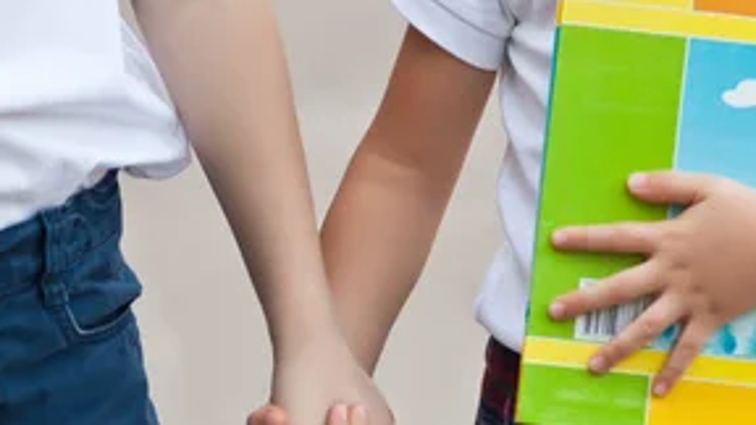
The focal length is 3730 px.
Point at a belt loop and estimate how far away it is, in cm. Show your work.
Pixel: (53, 258)
Opposite edges: (51, 211), (53, 303)
Size in the image = √((53 - 51)² + (303 - 211)²) = 92 px
Actual size ≈ 4.8 cm
Depth = focal length · actual size / size in the image = 3730 · 4.8 / 92 = 194.6 cm
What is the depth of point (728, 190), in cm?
196.0
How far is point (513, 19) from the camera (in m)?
2.072
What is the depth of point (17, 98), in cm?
190.5
